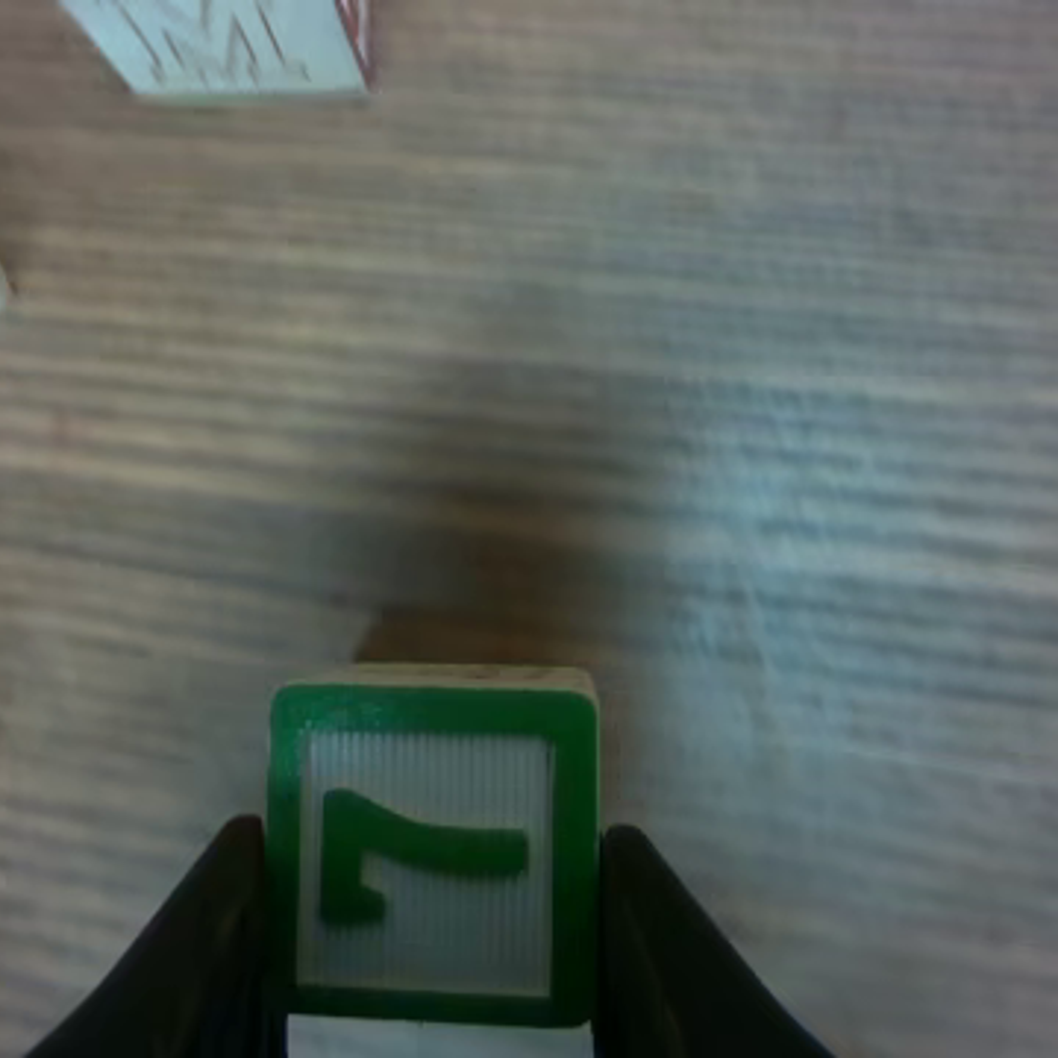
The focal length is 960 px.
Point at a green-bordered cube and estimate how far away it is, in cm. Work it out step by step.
Pixel: (433, 783)
Opposite edges: (268, 846), (595, 846)
Apparent span = 595 - 268 = 327 px
Actual span ≈ 2.7 cm
Depth = focal length * actual span / apparent span = 960 * 2.7 / 327 = 7.9 cm
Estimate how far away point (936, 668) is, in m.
0.110
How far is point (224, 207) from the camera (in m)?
0.123
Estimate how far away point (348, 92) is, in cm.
12.3
